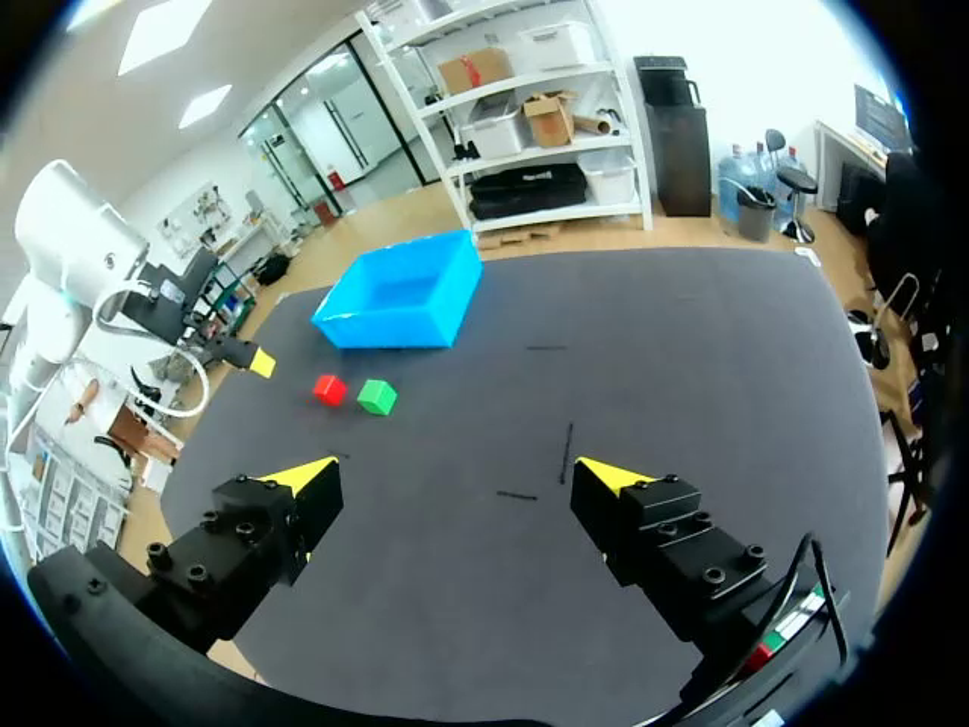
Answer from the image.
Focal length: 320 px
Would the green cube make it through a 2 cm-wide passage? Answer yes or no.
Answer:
no
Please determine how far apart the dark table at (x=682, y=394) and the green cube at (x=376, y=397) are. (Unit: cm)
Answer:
32.2 cm
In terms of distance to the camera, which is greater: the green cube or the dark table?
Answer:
The green cube, it's more distant.
